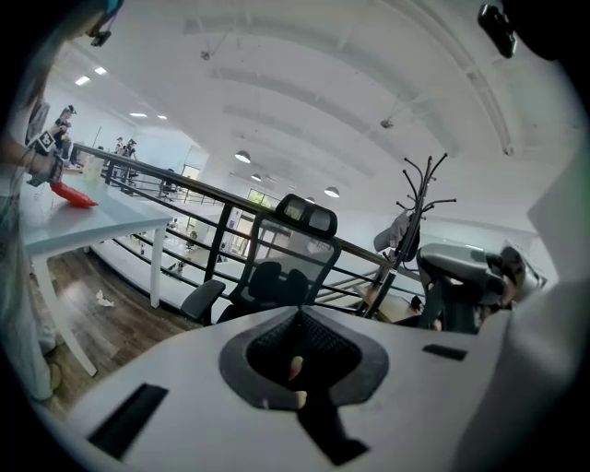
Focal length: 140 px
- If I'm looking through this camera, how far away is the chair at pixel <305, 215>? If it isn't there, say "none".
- 0.80m
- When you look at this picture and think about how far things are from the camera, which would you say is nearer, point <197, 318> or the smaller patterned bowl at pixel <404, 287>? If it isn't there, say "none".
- none
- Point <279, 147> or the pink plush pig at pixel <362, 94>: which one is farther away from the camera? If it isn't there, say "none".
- none
